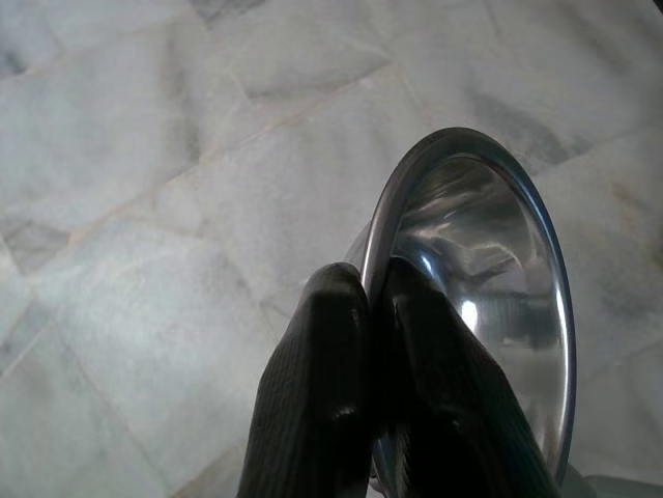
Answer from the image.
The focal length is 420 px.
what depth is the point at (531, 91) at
around 77.9 centimetres
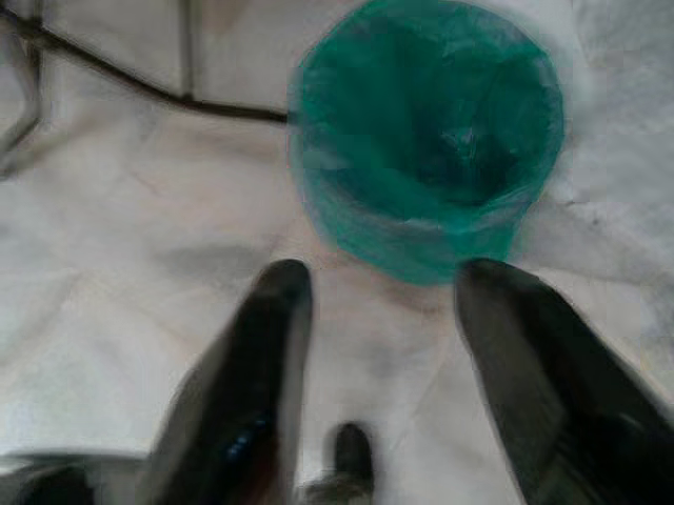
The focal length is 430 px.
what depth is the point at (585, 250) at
around 66.6 centimetres
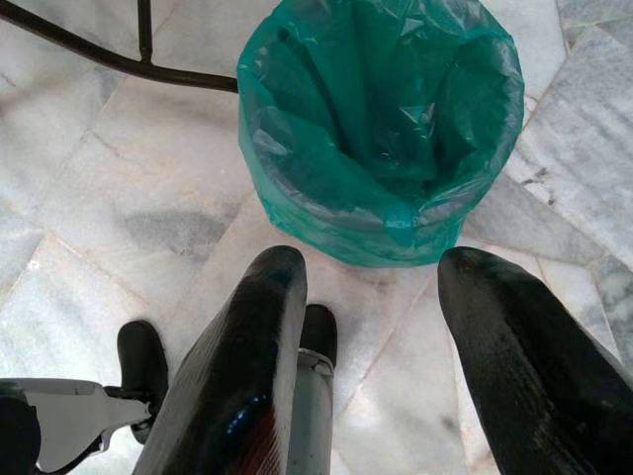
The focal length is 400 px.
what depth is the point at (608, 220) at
around 64.1 centimetres
